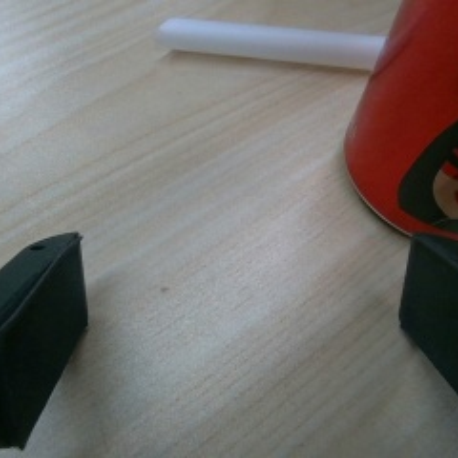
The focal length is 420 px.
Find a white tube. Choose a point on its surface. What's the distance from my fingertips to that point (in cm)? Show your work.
Where the fingertips would meet: at (249, 256), depth ≈ 11.4 cm
White tube: at (229, 39), depth ≈ 14.6 cm
Ahead = object depth - fingertip depth = 14.6 - 11.4 = 3.2 cm
Right of the fingertips ≈ -0.4 cm
Down from the fingertips ≈ -7.5 cm
Distance = sqrt(ahead^2 + right^2 + down^2) = sqrt(3.2^2 + (-0.4)^2 + (-7.5)^2) = 8.2 cm
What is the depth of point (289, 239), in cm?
11.4
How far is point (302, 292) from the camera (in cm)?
10.7
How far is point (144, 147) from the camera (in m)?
0.129
